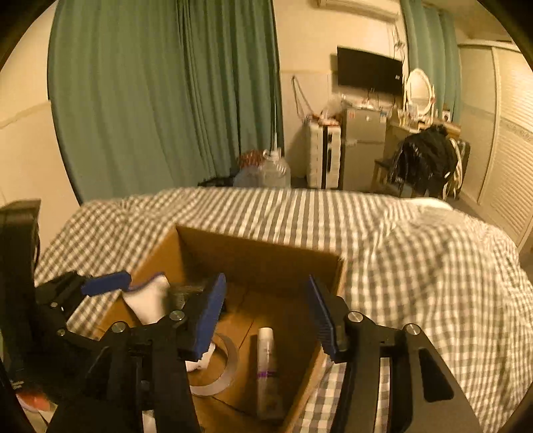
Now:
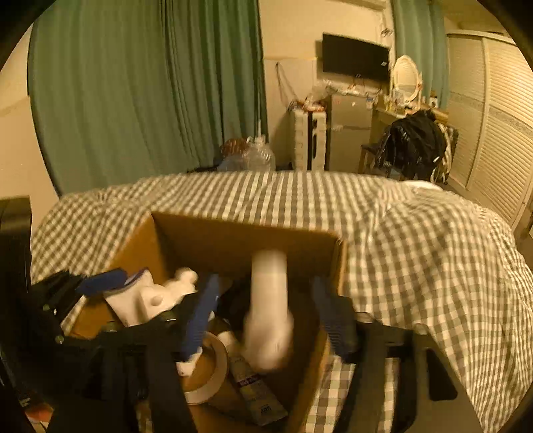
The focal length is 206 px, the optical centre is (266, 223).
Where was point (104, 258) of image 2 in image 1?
[126, 262]
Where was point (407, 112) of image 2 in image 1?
[420, 127]
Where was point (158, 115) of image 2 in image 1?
[176, 125]
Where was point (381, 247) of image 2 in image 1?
[383, 264]
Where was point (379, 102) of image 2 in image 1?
[393, 116]
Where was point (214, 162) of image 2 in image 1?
[230, 172]
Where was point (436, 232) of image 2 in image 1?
[435, 252]
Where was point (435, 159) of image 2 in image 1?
[447, 174]
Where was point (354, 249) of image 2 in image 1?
[357, 266]
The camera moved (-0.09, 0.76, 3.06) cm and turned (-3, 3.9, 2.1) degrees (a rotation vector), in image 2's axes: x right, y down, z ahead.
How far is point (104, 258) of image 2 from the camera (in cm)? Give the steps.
Match in image 1: (126, 262)
Lens distortion: too large to triangulate
Estimated depth ≈ 26.7 cm
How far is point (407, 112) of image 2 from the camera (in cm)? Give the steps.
Match in image 1: (420, 127)
Lens distortion: too large to triangulate
Estimated depth ≈ 144.0 cm
